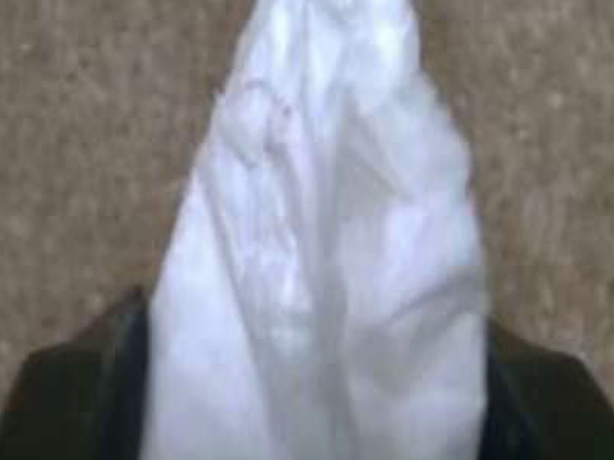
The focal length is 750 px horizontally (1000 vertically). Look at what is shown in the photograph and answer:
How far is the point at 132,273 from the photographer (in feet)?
0.40

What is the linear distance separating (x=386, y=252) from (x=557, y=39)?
0.05m

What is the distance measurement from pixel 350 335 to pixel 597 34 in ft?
0.22

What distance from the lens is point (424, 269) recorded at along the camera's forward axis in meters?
0.11

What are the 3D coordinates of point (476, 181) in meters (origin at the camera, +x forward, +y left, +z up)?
(0.133, -0.028, 0.006)

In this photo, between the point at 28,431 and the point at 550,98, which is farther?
the point at 550,98

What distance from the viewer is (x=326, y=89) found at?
0.11 metres

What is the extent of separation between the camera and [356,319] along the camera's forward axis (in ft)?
0.36

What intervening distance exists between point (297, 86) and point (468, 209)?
29 millimetres

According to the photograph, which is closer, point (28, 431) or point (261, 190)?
point (28, 431)

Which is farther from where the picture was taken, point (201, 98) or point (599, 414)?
point (201, 98)

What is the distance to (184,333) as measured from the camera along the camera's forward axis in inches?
4.30

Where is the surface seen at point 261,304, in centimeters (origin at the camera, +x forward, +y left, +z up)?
(10.9, 0.7, -0.8)

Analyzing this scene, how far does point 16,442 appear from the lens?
0.08m

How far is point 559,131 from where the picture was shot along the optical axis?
0.14 m

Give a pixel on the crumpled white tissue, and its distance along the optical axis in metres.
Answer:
[327,390], 0.107 metres

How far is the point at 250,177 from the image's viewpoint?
111 millimetres

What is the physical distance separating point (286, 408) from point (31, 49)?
6.3 cm
